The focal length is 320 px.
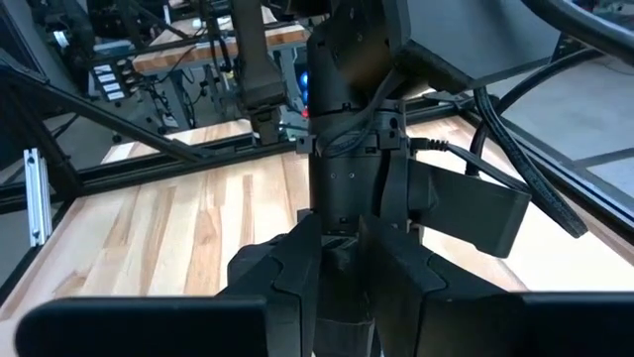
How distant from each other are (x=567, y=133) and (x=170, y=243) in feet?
7.773

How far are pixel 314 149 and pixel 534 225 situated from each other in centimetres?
34.5

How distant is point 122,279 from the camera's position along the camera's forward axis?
39.9 centimetres

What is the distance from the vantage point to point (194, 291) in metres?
0.371

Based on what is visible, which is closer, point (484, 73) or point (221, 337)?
point (221, 337)

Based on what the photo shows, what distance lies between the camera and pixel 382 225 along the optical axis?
9.6cm

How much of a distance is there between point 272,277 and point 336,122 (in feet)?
0.345

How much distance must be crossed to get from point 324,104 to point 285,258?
0.101 meters

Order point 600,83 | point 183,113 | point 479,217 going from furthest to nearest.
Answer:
point 600,83, point 183,113, point 479,217

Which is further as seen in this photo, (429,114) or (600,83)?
(600,83)

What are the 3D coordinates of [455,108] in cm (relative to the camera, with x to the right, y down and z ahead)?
(26.7, -13.0, 61.1)

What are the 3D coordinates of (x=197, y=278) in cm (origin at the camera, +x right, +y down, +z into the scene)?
(-14.0, 12.1, 38.5)

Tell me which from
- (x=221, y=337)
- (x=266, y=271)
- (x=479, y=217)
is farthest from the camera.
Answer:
(x=479, y=217)

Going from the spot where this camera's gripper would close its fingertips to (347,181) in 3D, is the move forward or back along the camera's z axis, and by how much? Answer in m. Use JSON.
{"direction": "forward", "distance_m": 0.048}

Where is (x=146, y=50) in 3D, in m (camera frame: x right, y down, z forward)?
(-0.768, -0.579, 1.458)

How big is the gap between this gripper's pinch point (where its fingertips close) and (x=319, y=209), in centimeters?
5.6

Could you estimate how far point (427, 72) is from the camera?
10.4cm

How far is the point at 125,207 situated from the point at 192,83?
1.903 metres

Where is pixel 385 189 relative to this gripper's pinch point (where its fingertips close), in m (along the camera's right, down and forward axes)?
(0.024, -0.012, 0.046)

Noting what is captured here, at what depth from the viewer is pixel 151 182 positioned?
571mm

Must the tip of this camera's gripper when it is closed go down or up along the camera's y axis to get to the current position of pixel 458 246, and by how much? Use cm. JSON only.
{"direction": "down", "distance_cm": 6.1}

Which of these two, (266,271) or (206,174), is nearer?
(266,271)

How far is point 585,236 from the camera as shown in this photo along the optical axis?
0.357m

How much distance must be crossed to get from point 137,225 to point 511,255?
49.9cm

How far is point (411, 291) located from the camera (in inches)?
2.65

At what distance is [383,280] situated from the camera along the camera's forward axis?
8.3cm

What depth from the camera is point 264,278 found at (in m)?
0.065
